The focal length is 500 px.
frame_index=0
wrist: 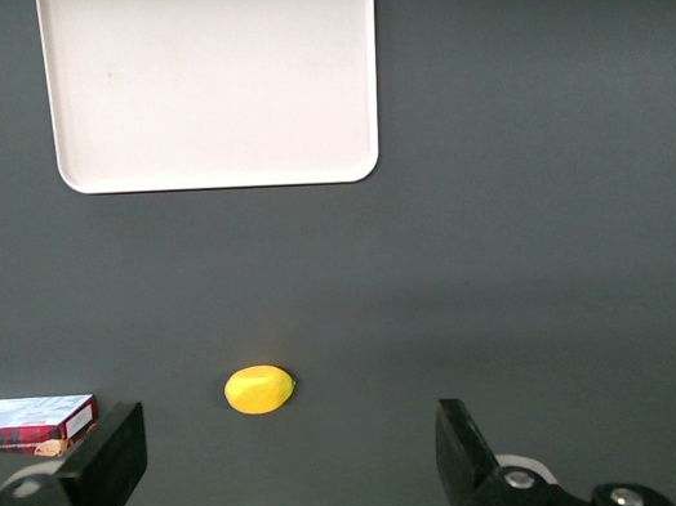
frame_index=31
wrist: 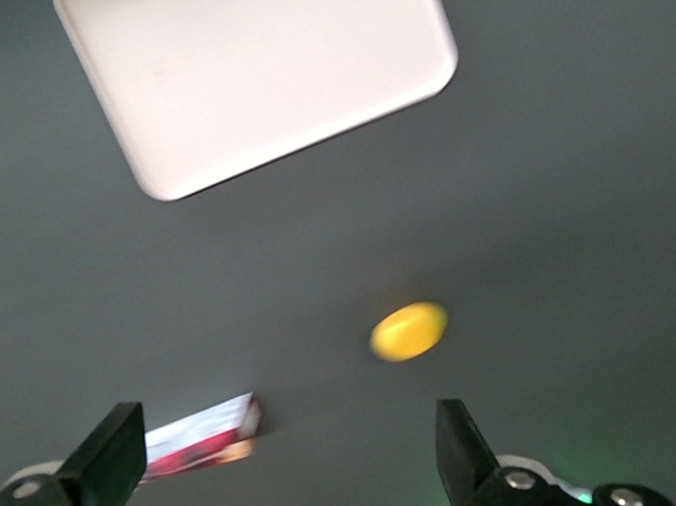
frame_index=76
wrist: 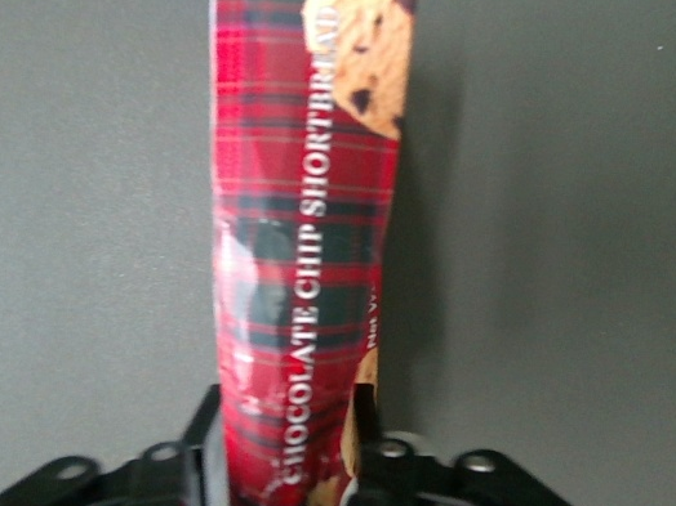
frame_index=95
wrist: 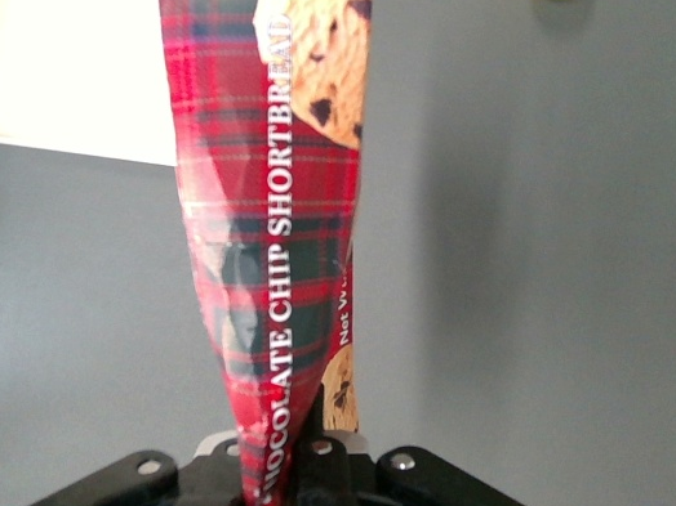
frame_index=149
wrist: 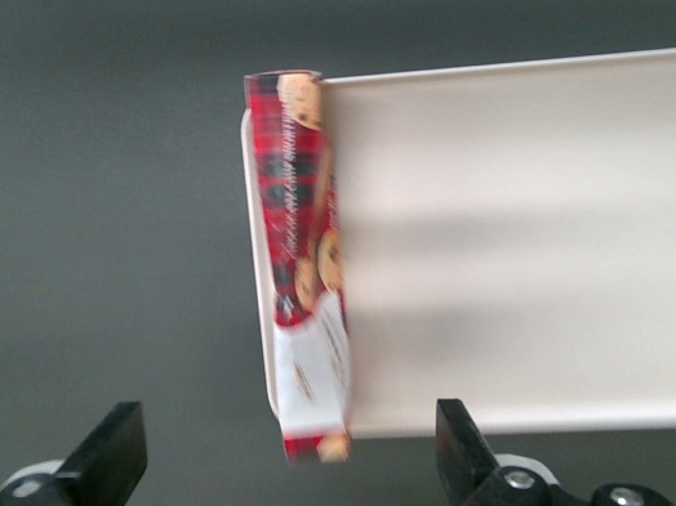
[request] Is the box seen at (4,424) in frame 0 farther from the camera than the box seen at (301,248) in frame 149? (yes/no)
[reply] yes
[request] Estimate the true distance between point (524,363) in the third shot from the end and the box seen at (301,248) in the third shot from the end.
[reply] ~0.136m
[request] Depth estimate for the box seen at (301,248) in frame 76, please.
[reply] ~0.097m
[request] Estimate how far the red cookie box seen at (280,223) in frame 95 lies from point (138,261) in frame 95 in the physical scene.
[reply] ~0.403m
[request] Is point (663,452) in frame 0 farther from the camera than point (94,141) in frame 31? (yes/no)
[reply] yes
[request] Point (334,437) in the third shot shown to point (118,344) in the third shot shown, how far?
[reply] ~0.119m
